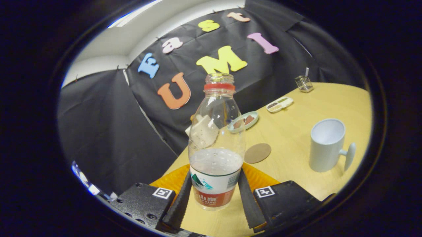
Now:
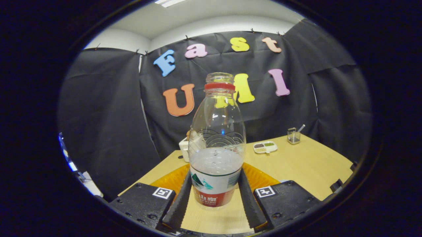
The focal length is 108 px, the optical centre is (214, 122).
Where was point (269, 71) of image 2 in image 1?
[248, 37]
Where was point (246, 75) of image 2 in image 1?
[228, 46]
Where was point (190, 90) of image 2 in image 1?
[180, 79]
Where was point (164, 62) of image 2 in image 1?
[147, 66]
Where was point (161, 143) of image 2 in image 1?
[174, 141]
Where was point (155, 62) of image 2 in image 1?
[139, 70]
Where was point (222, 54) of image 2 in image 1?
[196, 38]
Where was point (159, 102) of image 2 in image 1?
[157, 102]
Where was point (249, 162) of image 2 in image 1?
[269, 125]
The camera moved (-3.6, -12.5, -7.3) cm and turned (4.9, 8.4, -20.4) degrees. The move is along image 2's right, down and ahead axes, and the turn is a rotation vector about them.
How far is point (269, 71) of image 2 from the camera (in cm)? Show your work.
In image 1: (248, 37)
Lens distortion: too large to triangulate
Depth ≈ 80.8 cm
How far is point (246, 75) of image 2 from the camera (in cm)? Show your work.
In image 1: (228, 46)
Lens distortion: too large to triangulate
Depth ≈ 85.6 cm
